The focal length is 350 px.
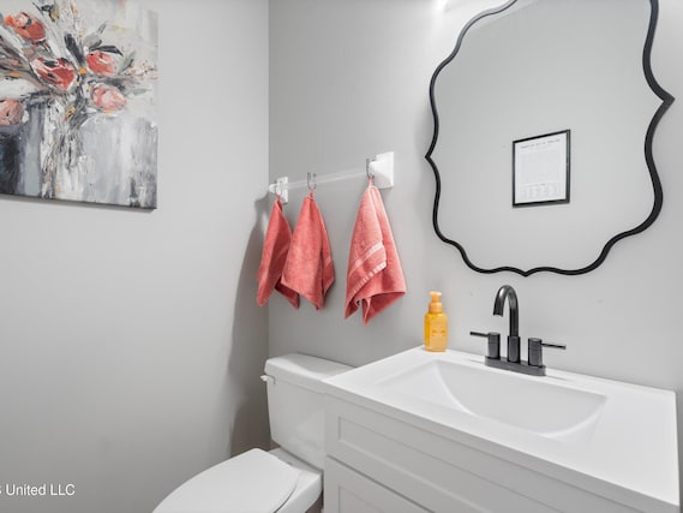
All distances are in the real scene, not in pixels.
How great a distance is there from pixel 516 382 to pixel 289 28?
170 centimetres

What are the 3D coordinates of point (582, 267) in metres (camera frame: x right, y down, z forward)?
(0.60, 0.03, 0.86)

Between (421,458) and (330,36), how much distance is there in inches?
60.6

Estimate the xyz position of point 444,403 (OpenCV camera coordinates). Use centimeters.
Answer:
(28, 39, 94)

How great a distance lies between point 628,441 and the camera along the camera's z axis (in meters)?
0.56

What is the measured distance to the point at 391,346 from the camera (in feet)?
4.19

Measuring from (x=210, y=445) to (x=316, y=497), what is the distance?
2.04 feet

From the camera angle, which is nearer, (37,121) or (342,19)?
(37,121)

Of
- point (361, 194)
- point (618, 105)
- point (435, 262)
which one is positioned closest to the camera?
point (618, 105)

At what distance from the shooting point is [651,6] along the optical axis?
2.50 ft

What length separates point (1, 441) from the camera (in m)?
1.12

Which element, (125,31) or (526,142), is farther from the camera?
(125,31)

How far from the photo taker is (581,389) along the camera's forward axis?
2.50 feet

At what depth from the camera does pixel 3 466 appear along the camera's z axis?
1118 millimetres

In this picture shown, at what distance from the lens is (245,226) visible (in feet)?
5.48

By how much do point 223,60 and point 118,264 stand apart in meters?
0.98

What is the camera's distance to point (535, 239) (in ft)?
3.07

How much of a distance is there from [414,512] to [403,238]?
2.61 feet

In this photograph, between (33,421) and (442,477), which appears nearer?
(442,477)

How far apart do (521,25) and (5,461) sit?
6.50 feet

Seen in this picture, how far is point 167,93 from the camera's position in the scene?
1429 mm

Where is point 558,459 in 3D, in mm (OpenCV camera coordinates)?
(318, 296, 504)

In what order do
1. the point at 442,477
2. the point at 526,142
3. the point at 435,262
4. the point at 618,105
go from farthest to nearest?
the point at 435,262 → the point at 526,142 → the point at 618,105 → the point at 442,477
